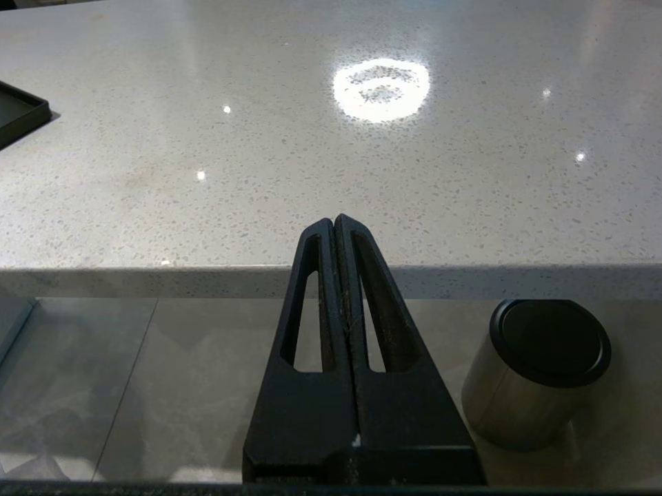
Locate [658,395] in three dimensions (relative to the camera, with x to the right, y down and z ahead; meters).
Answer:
(0.520, 0.236, 0.738)

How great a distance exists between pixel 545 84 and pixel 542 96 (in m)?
0.023

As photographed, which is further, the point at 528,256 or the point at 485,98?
the point at 485,98

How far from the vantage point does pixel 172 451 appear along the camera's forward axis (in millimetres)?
1020

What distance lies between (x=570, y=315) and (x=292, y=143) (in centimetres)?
70.8

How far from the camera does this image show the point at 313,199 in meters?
0.346

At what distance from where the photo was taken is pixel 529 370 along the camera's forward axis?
2.627 ft

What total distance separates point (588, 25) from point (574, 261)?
0.352m

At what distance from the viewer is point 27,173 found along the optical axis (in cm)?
40.4

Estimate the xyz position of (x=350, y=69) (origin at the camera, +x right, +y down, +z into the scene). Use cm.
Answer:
(2.0, -19.2, 48.3)

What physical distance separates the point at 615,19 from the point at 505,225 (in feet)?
1.175

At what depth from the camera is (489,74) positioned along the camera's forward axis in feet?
1.480

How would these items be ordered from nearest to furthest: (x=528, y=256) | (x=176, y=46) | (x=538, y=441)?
(x=528, y=256) → (x=176, y=46) → (x=538, y=441)

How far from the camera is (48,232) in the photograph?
1.130ft

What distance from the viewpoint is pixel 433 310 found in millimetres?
1232

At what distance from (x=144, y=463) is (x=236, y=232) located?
92.8cm

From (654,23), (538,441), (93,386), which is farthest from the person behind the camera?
(93,386)

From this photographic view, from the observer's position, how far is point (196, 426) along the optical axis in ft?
3.456

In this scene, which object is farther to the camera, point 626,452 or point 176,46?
point 626,452

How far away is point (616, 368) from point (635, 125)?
624mm

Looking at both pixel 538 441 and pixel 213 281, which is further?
pixel 538 441

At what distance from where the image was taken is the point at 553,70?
44.4 centimetres

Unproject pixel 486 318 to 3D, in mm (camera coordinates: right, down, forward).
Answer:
(409, 188, 1205)
